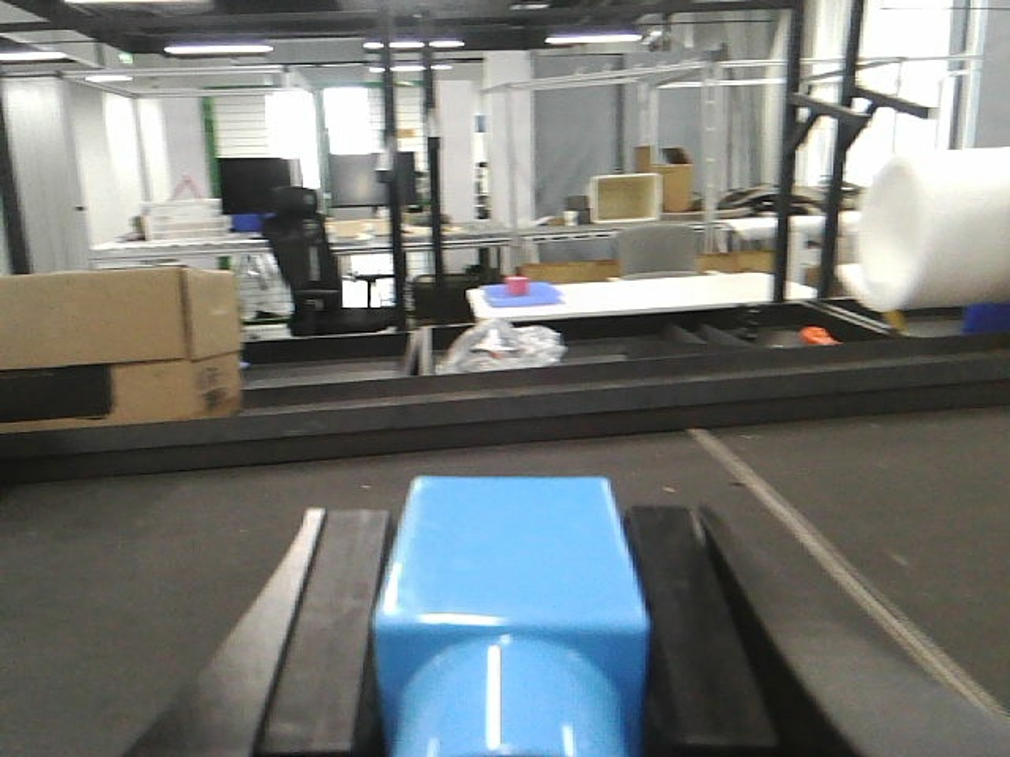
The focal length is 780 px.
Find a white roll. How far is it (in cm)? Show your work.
Location: (935, 224)
Edges: (924, 155), (924, 306)
Size in the image = 306 − 155 = 151 px
True size ≈ 27.7 cm
Distance from the camera = focal length × true size / size in the image = 780 × 27.7 / 151 = 143.1 cm
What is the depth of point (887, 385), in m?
1.21
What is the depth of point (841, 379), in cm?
118.0
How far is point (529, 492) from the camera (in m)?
0.11
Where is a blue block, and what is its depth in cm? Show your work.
Location: (513, 622)
Edges: (374, 617), (646, 617)
Size in the image = 646 − 374 = 272 px
True size ≈ 2.8 cm
Distance from the camera = focal length × true size / size in the image = 780 × 2.8 / 272 = 8.0 cm
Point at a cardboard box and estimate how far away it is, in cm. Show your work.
Location: (103, 347)
Edges: (114, 270), (122, 422)
Size in the image = √((122 − 114)² + (422 − 270)²) = 152 px
True size ≈ 21.3 cm
Distance from the camera = focal length × true size / size in the image = 780 × 21.3 / 152 = 109.3 cm
